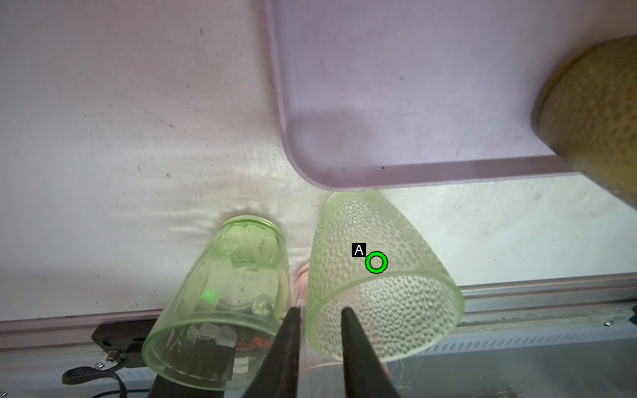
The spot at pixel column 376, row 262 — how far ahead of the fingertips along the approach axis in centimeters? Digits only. 0.8
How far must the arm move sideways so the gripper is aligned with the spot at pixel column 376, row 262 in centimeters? right 2.4
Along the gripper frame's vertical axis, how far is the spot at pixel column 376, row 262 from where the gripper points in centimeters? up 2.5
